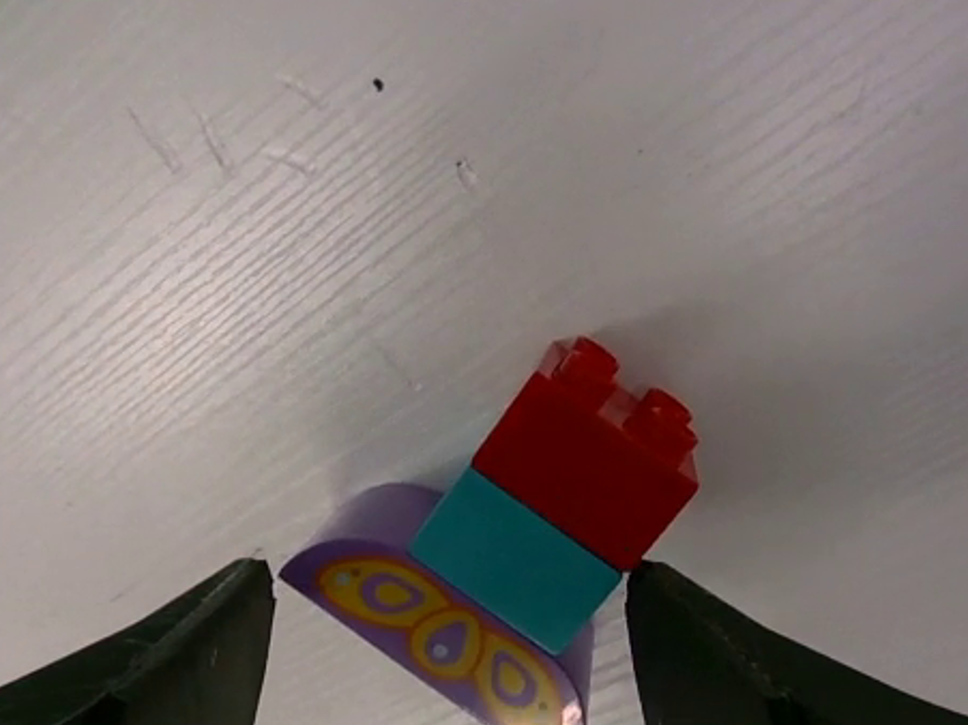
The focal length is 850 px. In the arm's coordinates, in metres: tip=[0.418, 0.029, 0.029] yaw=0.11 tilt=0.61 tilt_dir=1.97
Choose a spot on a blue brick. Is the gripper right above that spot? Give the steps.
Blue brick: at (484, 541)
Spot straight below the gripper: (445, 580)
Gap right in the picture: about 0.007 m
Gap up in the picture: about 0.010 m
Picture right, in the arm's axes = (cos(yaw), sin(yaw)) = (cos(0.11), sin(0.11)) = (0.994, 0.110)
Picture up, in the arm's axes = (-sin(yaw), cos(yaw)) = (-0.110, 0.994)
Move = gap right * picture right + gap up * picture up = 0.007 * (0.994, 0.110) + 0.010 * (-0.110, 0.994) = (0.006, 0.011) m
New position = tip + move = (0.418, 0.029) + (0.006, 0.011) = (0.424, 0.040) m
Length of the move = sqrt(0.006^2 + 0.011^2) = 0.013 m
Lined up (within 0.02 m)? 0.013 < 0.02, so yes
